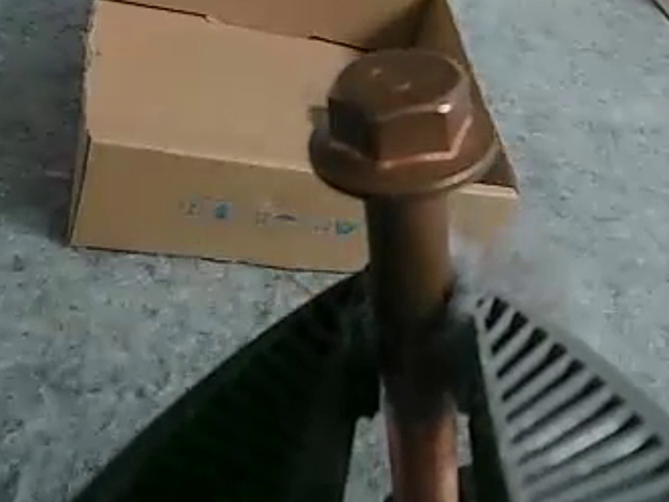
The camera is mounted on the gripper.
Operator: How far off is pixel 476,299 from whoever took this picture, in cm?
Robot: Depth: 11.8 cm.
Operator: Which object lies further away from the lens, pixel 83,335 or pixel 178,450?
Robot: That would be pixel 83,335.
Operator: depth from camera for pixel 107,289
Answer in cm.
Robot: I'd estimate 30.6 cm.
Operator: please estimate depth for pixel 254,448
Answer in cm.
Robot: Around 10.1 cm.
